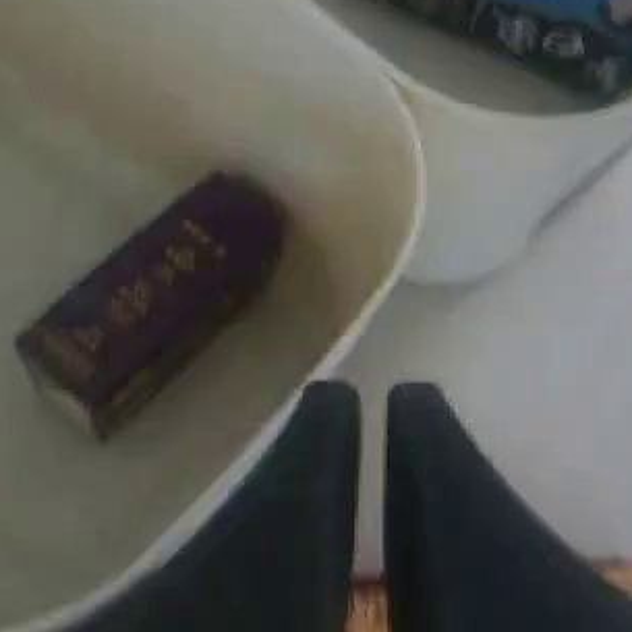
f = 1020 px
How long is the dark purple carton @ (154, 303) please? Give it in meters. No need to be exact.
0.09 m
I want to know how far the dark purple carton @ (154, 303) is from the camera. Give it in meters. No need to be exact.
0.32 m
